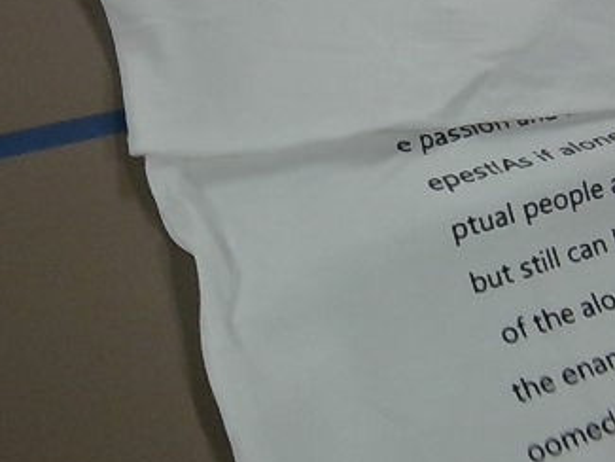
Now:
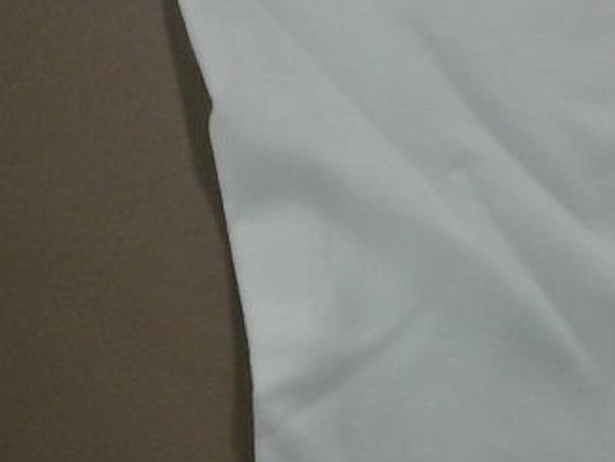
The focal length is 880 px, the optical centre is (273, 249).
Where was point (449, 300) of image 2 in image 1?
out of view
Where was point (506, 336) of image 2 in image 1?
out of view
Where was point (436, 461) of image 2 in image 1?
out of view
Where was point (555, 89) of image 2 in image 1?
out of view
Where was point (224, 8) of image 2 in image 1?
out of view
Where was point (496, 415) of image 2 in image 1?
out of view
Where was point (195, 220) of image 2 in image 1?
out of view
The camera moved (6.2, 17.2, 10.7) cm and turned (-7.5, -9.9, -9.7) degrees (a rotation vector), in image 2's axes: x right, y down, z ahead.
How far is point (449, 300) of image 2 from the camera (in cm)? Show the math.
Match in image 1: out of view, so can't triangulate
Estimated depth ≈ 17.2 cm
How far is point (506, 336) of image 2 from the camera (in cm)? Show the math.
Match in image 1: out of view, so can't triangulate
Estimated depth ≈ 17.1 cm
